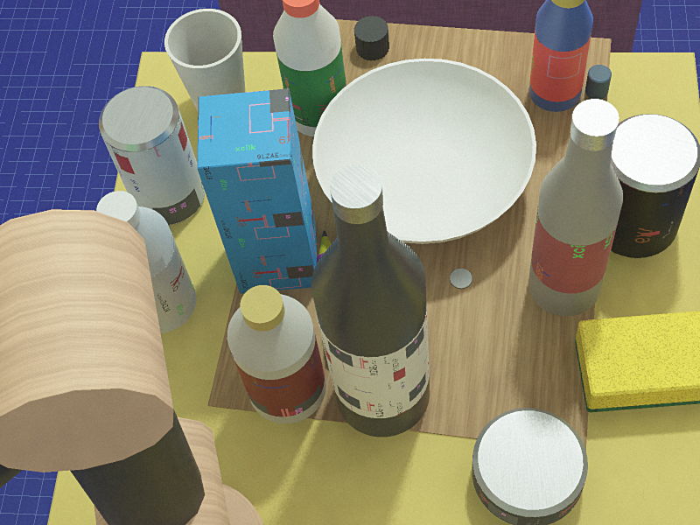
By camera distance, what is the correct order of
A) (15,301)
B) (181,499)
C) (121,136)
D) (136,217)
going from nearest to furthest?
(15,301) → (181,499) → (136,217) → (121,136)

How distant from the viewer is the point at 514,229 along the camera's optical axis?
3.190 feet

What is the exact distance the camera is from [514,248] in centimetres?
96.3

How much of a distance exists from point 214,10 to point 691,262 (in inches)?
18.41

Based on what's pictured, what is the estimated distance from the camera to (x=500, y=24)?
149.6 centimetres

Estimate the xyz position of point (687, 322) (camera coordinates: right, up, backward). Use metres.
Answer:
(0.263, -0.047, -0.878)

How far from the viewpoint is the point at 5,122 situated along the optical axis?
2036 millimetres

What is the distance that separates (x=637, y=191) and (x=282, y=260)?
0.285 meters

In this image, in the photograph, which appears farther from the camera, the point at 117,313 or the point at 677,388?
the point at 677,388

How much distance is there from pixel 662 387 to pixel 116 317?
1.641 feet

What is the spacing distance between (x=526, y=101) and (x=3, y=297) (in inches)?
25.63

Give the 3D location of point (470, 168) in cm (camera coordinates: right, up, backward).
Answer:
(10.7, 8.4, -100.2)

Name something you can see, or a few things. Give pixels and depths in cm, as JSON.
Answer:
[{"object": "box", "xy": [257, 187], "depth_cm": 82.2}, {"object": "bottle", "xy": [309, 59], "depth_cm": 94.3}]

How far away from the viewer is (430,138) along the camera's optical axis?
1021mm

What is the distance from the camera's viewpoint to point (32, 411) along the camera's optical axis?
0.471m

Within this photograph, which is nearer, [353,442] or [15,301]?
[15,301]

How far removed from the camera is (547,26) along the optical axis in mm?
946

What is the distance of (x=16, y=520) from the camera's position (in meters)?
1.663
